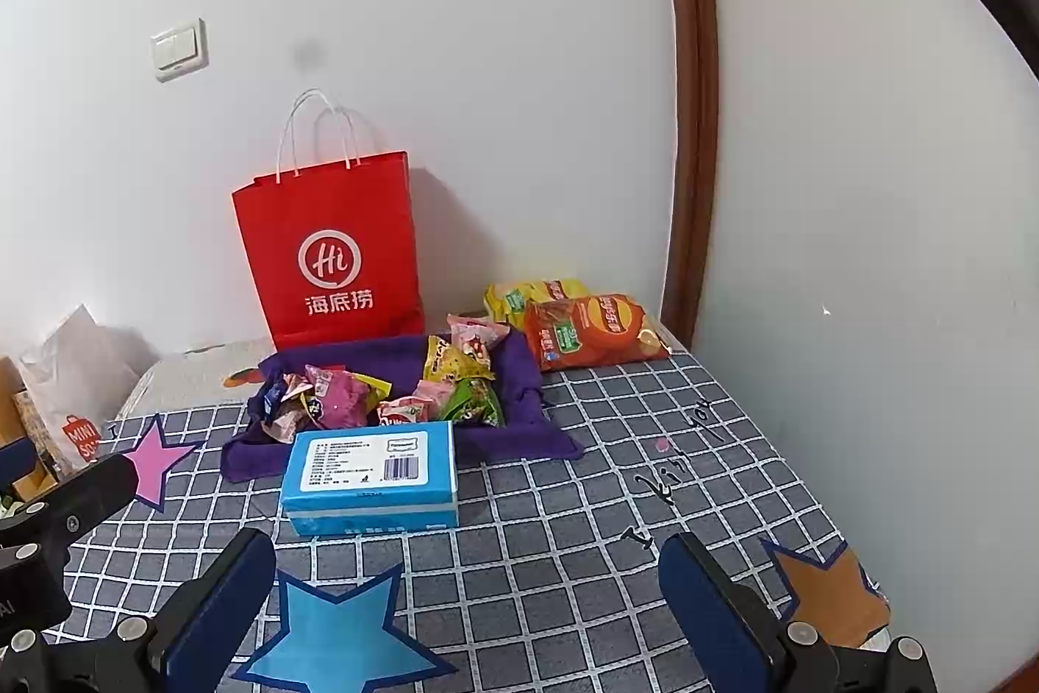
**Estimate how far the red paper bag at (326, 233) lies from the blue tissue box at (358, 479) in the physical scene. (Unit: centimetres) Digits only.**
33.0

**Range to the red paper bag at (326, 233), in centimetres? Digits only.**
52.9

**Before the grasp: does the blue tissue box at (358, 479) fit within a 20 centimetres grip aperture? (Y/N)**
Y

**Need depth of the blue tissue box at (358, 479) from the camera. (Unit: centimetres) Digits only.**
38.0

